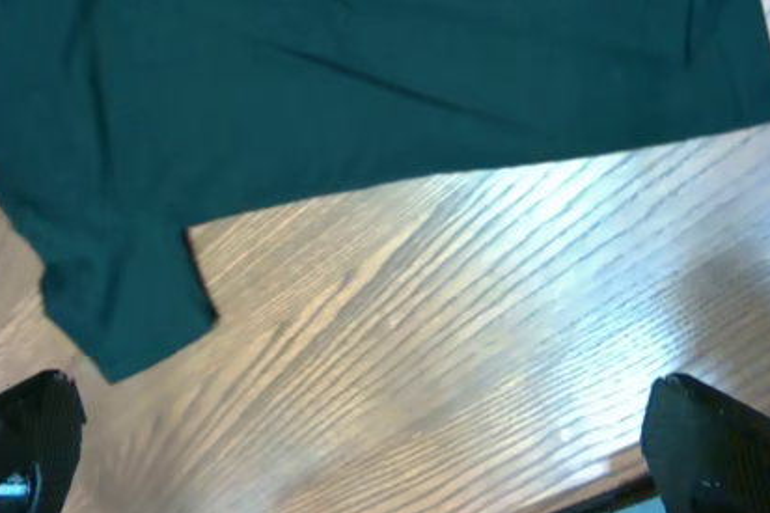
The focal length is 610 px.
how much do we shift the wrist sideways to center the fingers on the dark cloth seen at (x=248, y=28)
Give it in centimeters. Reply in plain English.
For the fingers to line up with the dark cloth seen at (x=248, y=28), the hand should shift 7.7 cm left.
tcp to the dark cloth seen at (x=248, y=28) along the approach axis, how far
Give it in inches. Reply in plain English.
The along-axis distance from the fingertips to the dark cloth seen at (x=248, y=28) works out to 13.1 in.
